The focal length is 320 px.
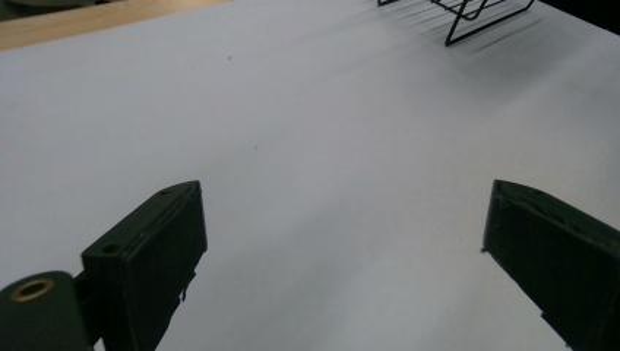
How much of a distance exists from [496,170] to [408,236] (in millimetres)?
100

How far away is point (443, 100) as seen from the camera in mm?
289

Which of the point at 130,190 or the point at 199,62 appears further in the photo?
the point at 199,62

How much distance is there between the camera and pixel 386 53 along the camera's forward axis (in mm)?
329

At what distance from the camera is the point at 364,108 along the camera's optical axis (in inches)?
10.62

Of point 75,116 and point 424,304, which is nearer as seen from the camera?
point 424,304

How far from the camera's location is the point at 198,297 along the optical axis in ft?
0.53

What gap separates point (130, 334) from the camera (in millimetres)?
62

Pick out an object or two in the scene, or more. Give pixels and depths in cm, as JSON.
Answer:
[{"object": "rack", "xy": [474, 18], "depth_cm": 40.0}]

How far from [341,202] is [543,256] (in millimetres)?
140

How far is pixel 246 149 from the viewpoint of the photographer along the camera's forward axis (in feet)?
0.75

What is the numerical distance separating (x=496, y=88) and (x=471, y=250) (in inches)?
7.63

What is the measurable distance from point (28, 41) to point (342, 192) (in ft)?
1.11

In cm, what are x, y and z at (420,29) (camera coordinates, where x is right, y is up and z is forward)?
(12.8, 17.0, 36.8)

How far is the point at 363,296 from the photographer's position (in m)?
0.17

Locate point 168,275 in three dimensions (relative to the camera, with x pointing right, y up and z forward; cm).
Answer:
(-3.3, -2.3, 7.3)

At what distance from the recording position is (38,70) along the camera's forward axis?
0.26 metres

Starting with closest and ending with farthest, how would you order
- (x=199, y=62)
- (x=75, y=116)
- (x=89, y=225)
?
(x=89, y=225)
(x=75, y=116)
(x=199, y=62)
